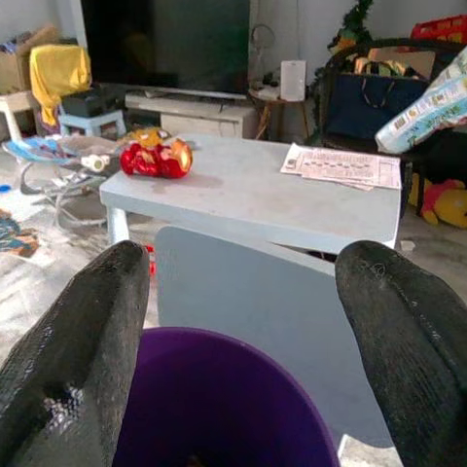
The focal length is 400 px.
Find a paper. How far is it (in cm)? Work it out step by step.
Position in the image: (360, 170)
Edge pixels: (285, 160), (400, 176)
Size in the image = √((400 - 285)² + (176 - 160)²) = 116 px
True size ≈ 31.2 cm
Depth = focal length × true size / size in the image = 400 × 31.2 / 116 = 107.6 cm
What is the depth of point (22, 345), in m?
0.06
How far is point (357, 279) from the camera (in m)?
0.09
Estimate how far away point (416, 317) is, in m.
0.07
